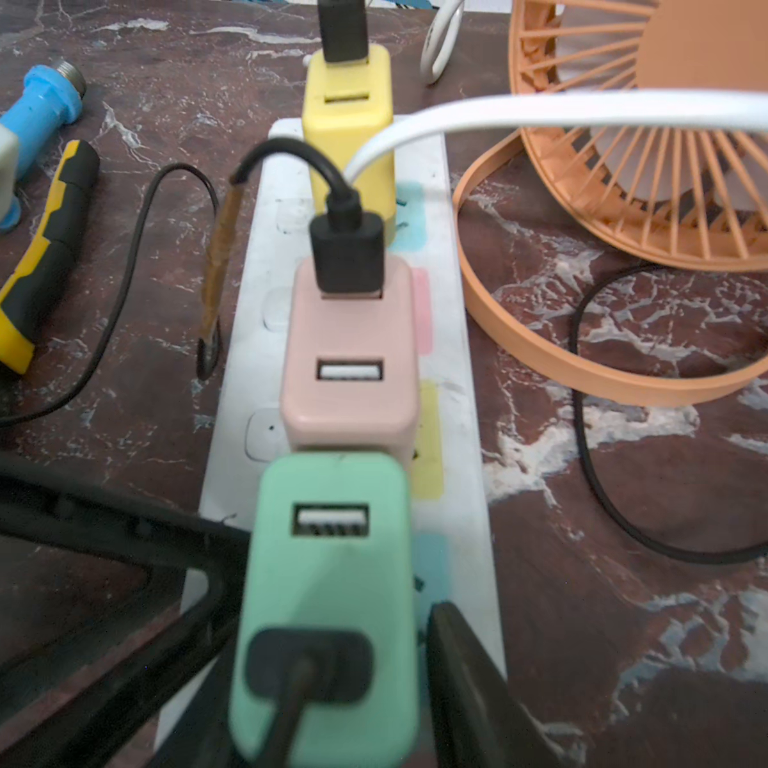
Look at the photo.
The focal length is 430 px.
[request] Which side of the fingers is the white power strip at pixel (459,413) on, and how far over? Reply in plain English.
[reply] It comes to 3.1 cm to the right.
[request] how far do I still have to push forward to be even with the white power strip at pixel (459,413)
Reply in plain English.
[reply] 4.4 cm ahead.
